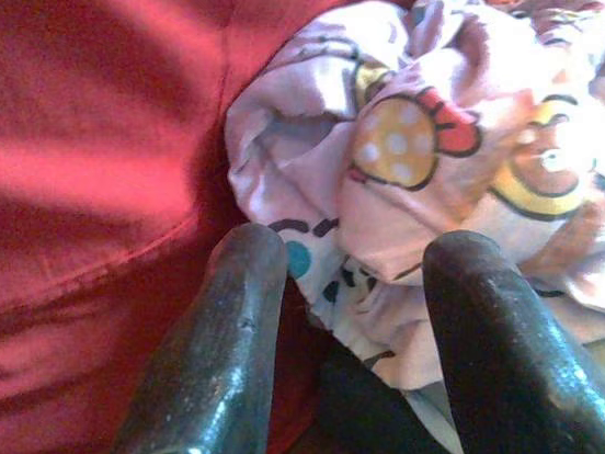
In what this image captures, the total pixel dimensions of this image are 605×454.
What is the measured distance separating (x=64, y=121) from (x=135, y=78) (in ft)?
0.12

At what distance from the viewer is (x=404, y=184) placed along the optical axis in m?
0.27

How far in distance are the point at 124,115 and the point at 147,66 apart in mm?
26

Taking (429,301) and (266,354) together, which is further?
(429,301)

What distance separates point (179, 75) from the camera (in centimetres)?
22.5

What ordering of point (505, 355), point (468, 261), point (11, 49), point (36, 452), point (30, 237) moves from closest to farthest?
point (505, 355) < point (468, 261) < point (11, 49) < point (30, 237) < point (36, 452)

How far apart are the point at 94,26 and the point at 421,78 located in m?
0.20

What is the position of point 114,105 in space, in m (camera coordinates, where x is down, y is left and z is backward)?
(-0.055, 0.085, -0.202)

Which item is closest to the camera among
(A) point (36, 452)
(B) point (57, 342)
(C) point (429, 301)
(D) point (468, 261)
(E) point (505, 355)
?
(E) point (505, 355)

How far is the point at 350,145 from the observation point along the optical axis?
0.30 metres

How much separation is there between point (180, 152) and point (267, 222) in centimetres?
7.7

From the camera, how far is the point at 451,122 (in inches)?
10.37

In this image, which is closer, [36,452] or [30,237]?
[30,237]

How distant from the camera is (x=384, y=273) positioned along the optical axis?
0.866ft

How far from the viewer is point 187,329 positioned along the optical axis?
65mm

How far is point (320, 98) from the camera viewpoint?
0.31 meters

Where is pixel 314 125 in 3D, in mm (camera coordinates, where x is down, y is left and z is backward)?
(-73, -8, -318)

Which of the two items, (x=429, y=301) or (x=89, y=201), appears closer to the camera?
(x=429, y=301)

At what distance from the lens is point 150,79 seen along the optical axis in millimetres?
210

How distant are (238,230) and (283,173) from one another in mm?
218

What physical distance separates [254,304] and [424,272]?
5.1 centimetres

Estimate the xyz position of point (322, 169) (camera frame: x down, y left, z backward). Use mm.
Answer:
(-39, -13, -303)

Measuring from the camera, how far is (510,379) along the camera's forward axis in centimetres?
6.1
